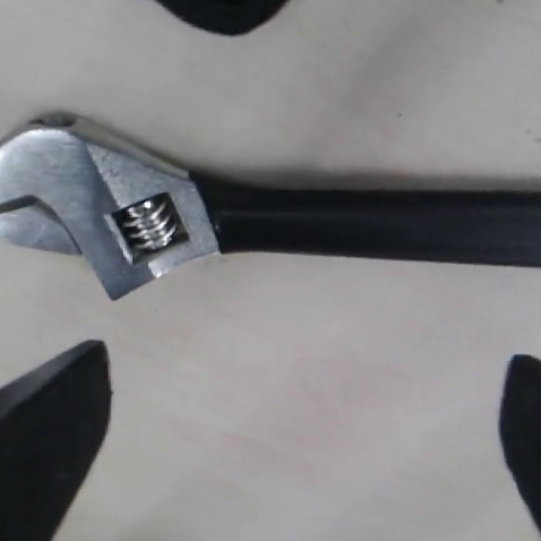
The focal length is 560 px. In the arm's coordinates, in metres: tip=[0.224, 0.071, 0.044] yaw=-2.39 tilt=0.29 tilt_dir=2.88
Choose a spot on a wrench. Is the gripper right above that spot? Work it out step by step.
Wrench: pixel (308, 215)
Where the gripper would land: (269, 256)
Offset right in the image ≈ 0.009 m
Offset up in the image ≈ 0.019 m
Image right, in the arm's axes = (cos(yaw), sin(yaw)) = (cos(-2.39), sin(-2.39)) = (-0.731, -0.683)
Image up, in the arm's axes = (-sin(yaw), cos(yaw)) = (0.683, -0.731)
Move = offset right * image right + offset up * image up = 0.009 * (-0.731, -0.683) + 0.019 * (0.683, -0.731) = (0.006, -0.020) m
New position = tip + move = (0.224, 0.071) + (0.006, -0.020) = (0.230, 0.051) m
Length of the move = sqrt(0.006^2 + (-0.020)^2) = 0.021 m
Lined up (within 0.02 m)? 0.021 >= 0.02, so no
